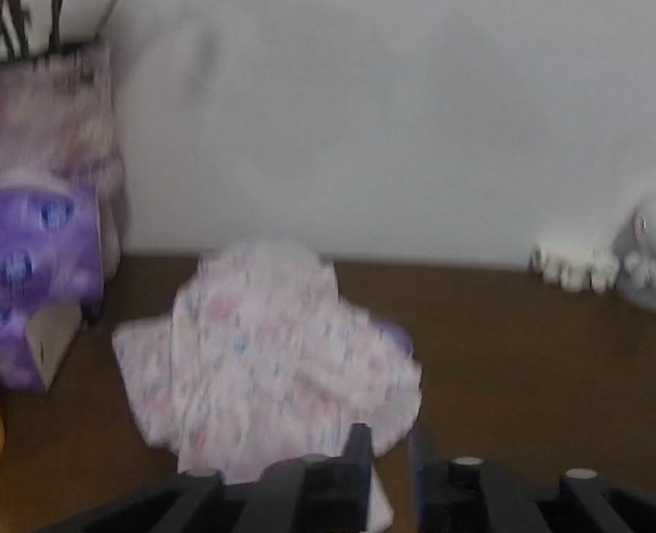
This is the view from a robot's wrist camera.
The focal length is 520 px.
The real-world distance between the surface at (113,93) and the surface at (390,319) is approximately 37.3 centimetres.
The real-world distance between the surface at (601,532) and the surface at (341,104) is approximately 49.3 centimetres.
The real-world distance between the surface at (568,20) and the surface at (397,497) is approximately 48.0 centimetres.
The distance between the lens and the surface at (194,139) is 52.7 centimetres.
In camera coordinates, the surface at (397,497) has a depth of 33.7 centimetres.
